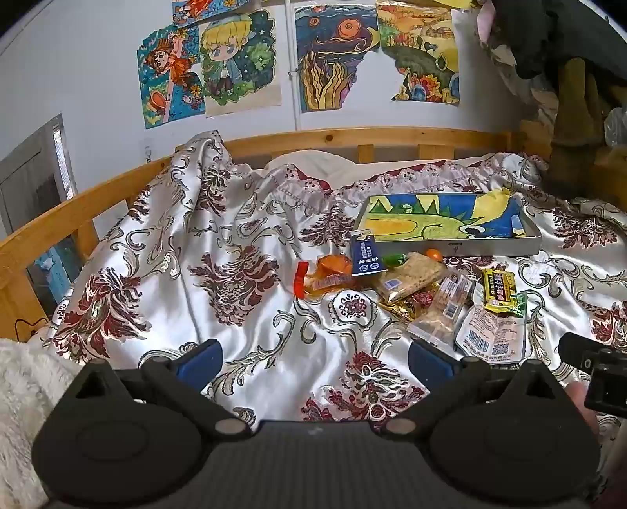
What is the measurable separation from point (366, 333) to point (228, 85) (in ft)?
2.83

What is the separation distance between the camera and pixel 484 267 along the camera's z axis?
0.42m

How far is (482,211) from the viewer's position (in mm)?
588

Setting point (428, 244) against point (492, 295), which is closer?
point (492, 295)

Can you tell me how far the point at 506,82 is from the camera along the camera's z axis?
611 millimetres

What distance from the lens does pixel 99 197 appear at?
1.438 ft

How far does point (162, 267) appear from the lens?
1.106 ft

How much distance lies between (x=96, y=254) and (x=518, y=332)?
600mm

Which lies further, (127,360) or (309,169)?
(309,169)

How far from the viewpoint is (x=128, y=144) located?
85.0 centimetres

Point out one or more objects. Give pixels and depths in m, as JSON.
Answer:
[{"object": "bed", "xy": [243, 343], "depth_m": 0.323}]

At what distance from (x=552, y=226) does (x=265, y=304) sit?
1.939 feet

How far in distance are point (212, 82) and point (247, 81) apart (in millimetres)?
120

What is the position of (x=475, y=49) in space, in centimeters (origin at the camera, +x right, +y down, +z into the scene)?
(53.3, -74.2, 64.3)

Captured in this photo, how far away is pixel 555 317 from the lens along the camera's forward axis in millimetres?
279

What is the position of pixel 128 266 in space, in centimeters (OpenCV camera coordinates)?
(-26.8, -0.8, 35.5)

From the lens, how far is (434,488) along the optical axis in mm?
39

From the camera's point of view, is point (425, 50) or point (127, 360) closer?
point (127, 360)
